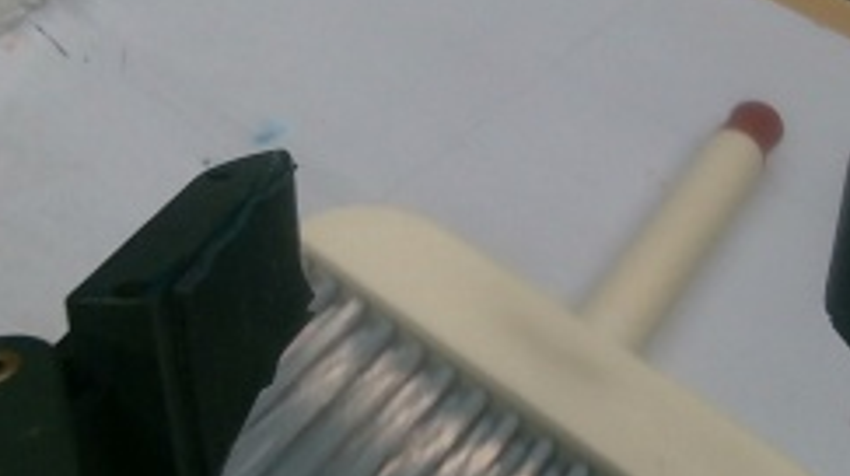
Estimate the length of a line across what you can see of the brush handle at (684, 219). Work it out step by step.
Physical size ≈ 2.3 cm
Endpoints: (663, 203), (716, 243)
Size in pixels = √((716 − 663)² + (243 − 203)²) = 66 px
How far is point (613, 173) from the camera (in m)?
0.278
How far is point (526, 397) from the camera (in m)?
0.182
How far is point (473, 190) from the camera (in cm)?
25.5
